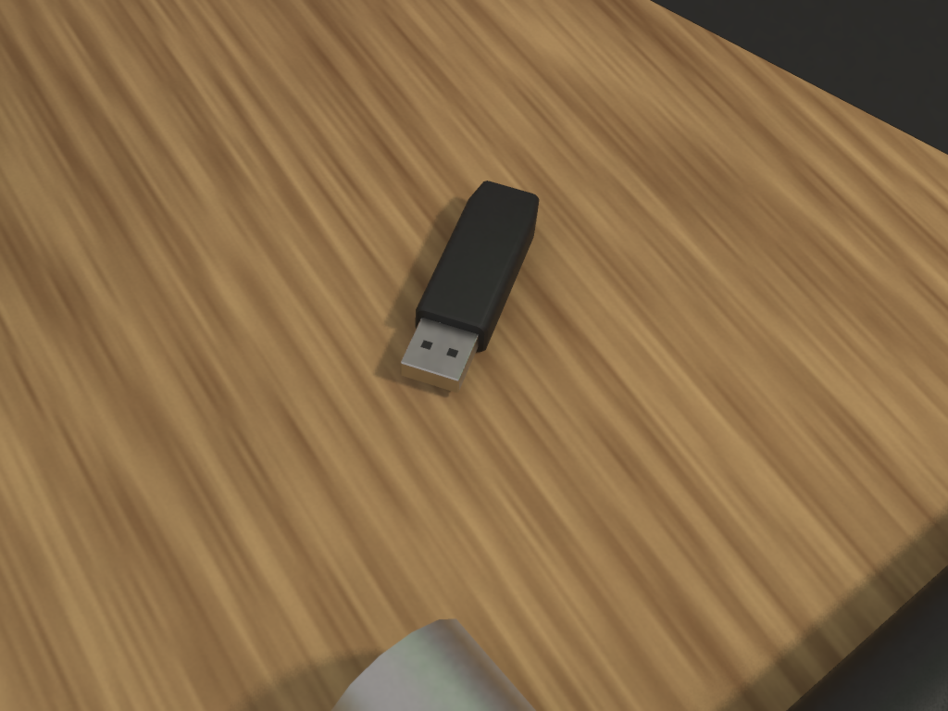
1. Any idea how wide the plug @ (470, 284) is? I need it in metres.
0.016 m
